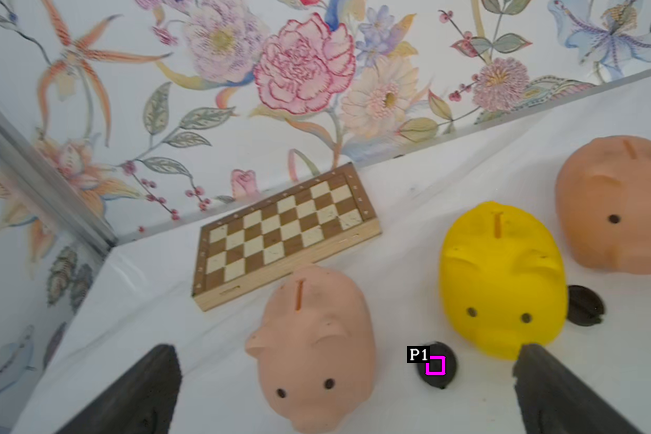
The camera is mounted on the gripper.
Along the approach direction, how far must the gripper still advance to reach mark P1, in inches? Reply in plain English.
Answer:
Looking down the gripper's axis, the fingertips are behind mark P1 by 5.4 inches.
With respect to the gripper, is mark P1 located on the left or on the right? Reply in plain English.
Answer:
To grasp mark P1, the jaws have to slide right.
